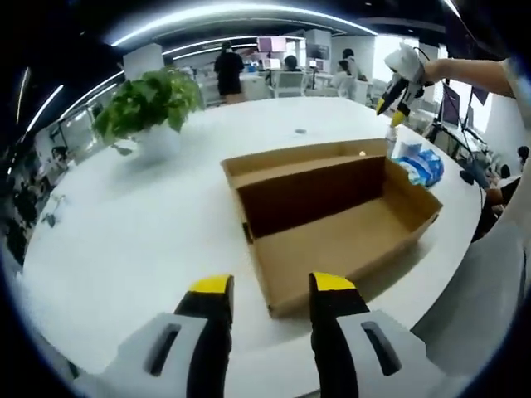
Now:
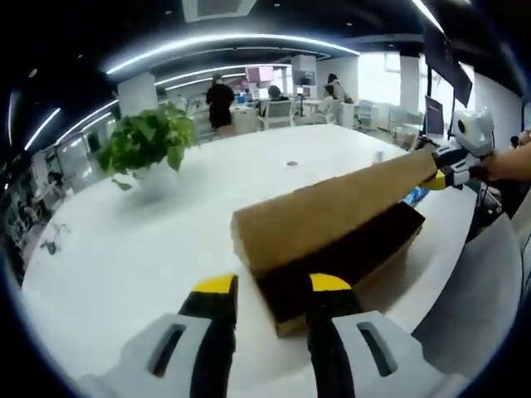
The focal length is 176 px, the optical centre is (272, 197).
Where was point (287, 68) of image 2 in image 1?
[300, 41]
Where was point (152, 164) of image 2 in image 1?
[152, 126]
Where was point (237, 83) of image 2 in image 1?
[248, 53]
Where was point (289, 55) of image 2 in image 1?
[303, 29]
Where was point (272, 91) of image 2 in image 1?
[284, 62]
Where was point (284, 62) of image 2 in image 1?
[298, 35]
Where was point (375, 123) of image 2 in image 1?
hidden
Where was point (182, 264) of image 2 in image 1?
[178, 229]
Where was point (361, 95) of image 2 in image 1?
[375, 75]
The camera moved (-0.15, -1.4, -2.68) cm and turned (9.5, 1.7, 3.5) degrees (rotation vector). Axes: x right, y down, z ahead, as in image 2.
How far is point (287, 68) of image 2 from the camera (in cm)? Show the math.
Match in image 1: (300, 41)
Lens distortion: too large to triangulate
Estimated depth ≈ 501.3 cm
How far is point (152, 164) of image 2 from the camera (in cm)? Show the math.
Match in image 1: (152, 126)
Lens distortion: too large to triangulate
Estimated depth ≈ 42.5 cm
